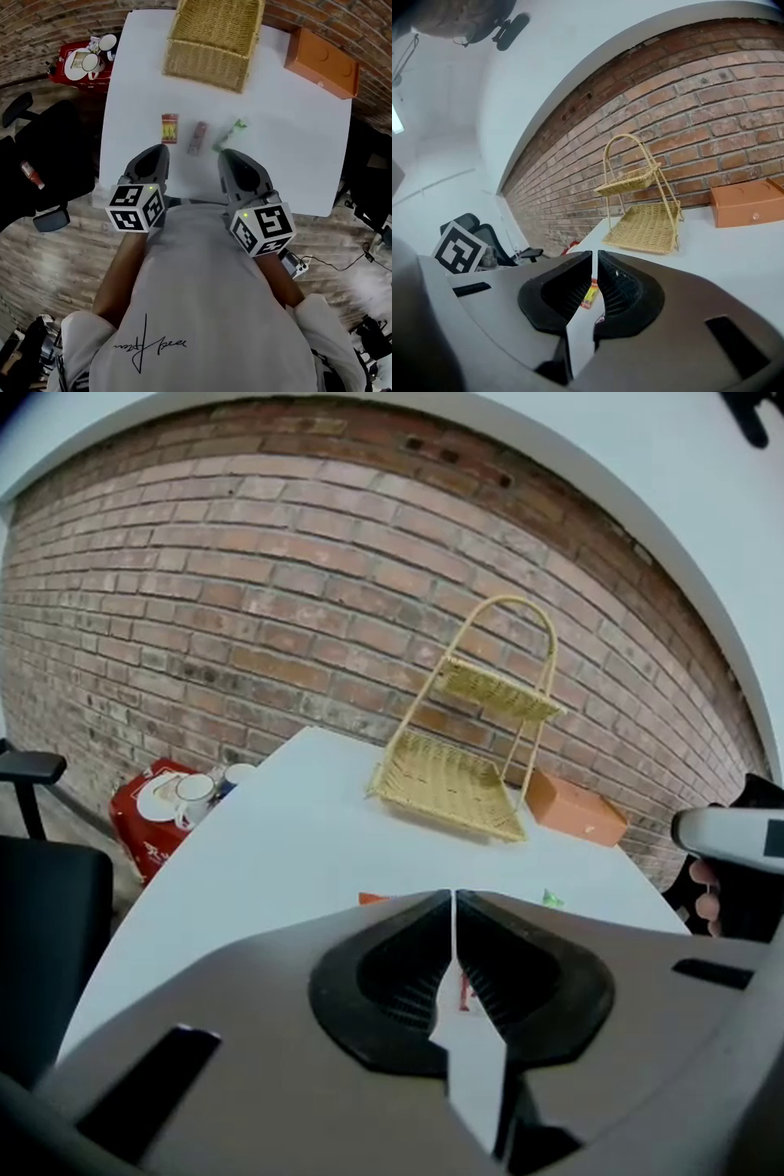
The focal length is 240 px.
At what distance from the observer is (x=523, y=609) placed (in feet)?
1.224

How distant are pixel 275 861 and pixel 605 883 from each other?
50.4cm

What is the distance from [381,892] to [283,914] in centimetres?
9.1

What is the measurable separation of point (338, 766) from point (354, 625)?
0.268 m

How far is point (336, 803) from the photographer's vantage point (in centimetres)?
33.7

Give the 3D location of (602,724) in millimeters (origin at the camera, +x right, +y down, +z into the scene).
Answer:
(521, -153, 464)

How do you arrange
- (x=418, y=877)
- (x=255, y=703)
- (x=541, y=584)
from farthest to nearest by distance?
(x=255, y=703)
(x=541, y=584)
(x=418, y=877)

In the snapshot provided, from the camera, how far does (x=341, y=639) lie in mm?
438

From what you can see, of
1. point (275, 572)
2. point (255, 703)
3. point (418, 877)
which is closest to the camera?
point (418, 877)

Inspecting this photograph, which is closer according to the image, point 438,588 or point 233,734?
point 438,588

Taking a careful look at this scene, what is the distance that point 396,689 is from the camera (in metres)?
0.478

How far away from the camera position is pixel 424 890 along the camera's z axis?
252 mm

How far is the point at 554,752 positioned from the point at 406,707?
38.0 centimetres

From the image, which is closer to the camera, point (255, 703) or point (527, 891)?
point (527, 891)

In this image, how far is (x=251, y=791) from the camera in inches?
11.99

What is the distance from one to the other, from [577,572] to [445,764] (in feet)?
1.678

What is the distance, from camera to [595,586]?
1.037ft

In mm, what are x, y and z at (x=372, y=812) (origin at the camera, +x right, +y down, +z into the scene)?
(-27, 40, 341)

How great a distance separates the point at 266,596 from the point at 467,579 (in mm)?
390

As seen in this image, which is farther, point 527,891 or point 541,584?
point 541,584

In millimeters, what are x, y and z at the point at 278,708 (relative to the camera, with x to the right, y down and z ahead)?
(-250, -157, 514)

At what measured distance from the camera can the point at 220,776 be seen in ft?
1.639

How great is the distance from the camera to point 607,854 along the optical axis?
407 mm
